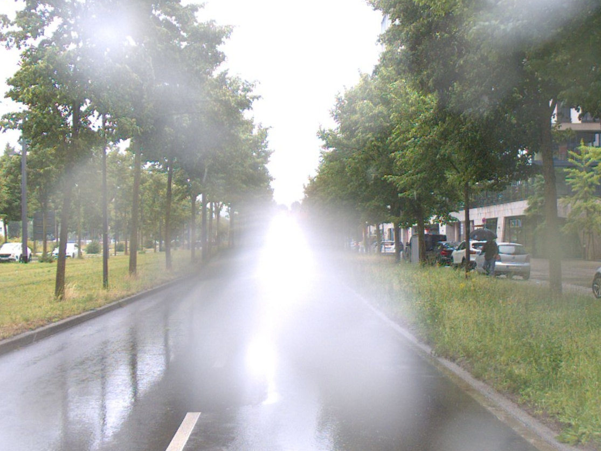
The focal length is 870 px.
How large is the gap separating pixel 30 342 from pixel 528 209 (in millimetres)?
58627

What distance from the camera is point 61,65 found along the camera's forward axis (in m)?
18.9

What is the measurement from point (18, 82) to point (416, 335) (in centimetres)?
1296

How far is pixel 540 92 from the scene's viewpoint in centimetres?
2132

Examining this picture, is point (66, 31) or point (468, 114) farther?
point (66, 31)

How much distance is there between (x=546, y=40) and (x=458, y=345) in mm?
4210

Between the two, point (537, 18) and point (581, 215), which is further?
point (581, 215)

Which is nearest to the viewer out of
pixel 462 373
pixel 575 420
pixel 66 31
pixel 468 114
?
pixel 575 420

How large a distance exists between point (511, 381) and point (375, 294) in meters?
13.2

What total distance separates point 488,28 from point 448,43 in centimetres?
998

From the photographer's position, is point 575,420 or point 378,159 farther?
point 378,159

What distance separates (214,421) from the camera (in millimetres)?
7724

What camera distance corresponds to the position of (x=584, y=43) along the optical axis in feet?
38.6

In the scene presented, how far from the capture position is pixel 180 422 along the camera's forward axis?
773 cm

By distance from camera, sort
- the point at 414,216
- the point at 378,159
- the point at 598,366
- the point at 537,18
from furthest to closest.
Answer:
1. the point at 414,216
2. the point at 378,159
3. the point at 537,18
4. the point at 598,366

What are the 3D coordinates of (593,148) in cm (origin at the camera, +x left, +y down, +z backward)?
(-1766, -440, -5179)

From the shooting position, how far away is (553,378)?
27.7 feet

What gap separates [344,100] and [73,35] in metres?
20.1

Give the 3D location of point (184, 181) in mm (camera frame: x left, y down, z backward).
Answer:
(6525, -2346, -49378)

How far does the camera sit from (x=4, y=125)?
21.3 metres

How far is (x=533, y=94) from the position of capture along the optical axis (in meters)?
23.2

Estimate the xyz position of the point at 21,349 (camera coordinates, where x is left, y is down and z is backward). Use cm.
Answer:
(404, 171, -1280)

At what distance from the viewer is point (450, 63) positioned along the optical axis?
23967 mm
